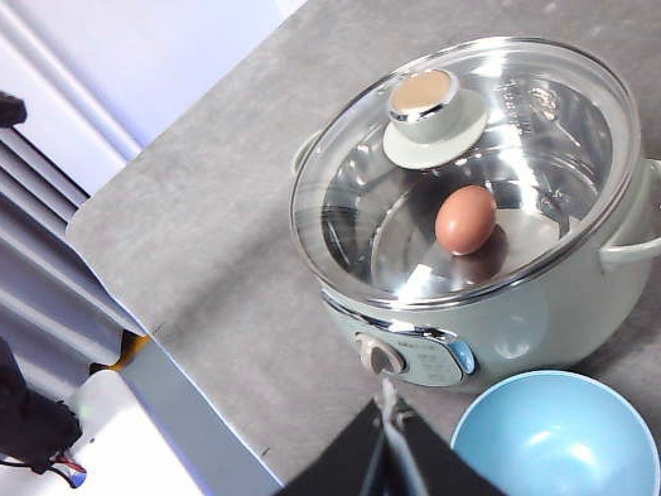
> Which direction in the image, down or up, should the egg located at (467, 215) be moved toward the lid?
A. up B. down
A. up
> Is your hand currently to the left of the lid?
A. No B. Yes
B. Yes
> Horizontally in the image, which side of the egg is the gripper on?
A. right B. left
B. left
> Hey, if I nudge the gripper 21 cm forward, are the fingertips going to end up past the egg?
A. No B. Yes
A. No
